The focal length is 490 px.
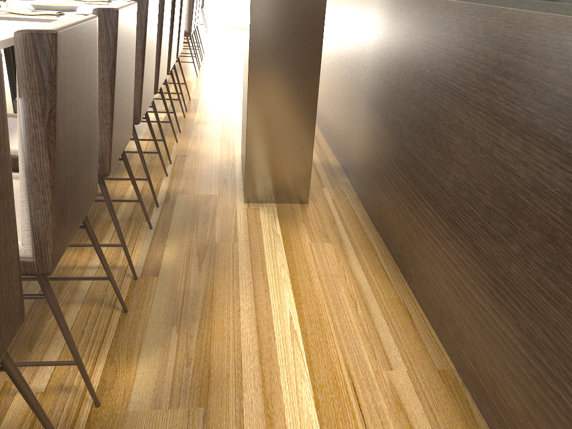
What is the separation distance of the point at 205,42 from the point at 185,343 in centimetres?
670

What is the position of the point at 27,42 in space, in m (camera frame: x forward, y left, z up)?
(0.89, 0.47, 0.27)

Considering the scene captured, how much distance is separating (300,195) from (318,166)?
55 cm

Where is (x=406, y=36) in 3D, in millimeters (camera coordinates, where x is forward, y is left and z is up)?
(1889, -460, 600)

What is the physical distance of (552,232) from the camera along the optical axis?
1.03m

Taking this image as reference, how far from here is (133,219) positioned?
7.11 ft

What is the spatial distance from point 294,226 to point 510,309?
3.77ft

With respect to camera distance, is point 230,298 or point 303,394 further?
point 230,298

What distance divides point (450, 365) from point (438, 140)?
27.2 inches

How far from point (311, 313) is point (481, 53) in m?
0.95

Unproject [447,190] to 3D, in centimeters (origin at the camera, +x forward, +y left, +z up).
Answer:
(152, -50, 1)

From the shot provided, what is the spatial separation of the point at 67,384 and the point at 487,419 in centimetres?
110

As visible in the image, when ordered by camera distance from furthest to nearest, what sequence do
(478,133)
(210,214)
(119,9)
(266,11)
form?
(210,214) > (266,11) > (119,9) > (478,133)

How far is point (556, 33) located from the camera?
1027 millimetres

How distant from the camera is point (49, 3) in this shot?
2.86 metres

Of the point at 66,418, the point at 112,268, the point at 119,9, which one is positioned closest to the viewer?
the point at 66,418

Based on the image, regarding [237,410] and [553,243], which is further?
[237,410]

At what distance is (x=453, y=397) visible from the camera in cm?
135

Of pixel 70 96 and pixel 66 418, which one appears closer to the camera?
pixel 70 96

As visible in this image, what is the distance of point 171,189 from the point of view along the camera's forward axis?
98.1 inches

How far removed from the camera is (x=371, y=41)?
7.72ft

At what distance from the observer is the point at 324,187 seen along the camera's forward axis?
2627 millimetres

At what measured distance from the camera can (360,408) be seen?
1.29 m
